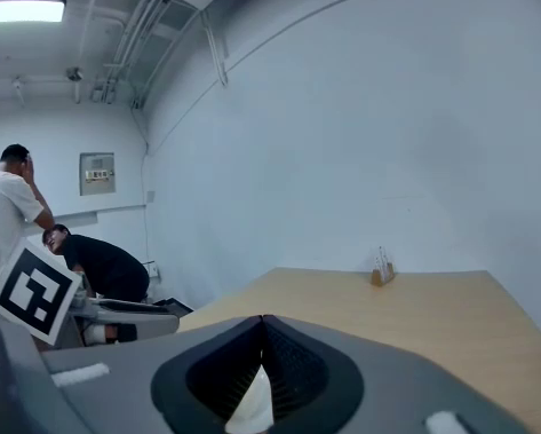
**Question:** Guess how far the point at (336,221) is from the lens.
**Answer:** 28.7 in

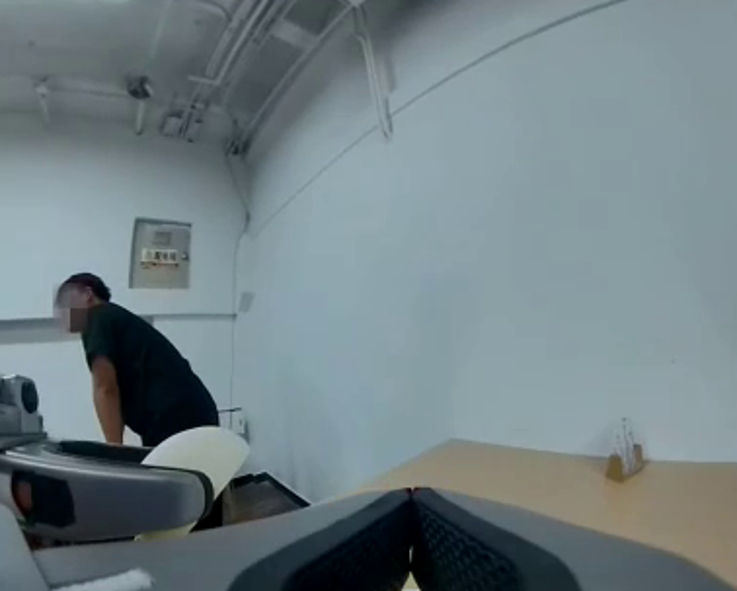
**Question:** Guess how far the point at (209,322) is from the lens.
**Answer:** 88.5 in

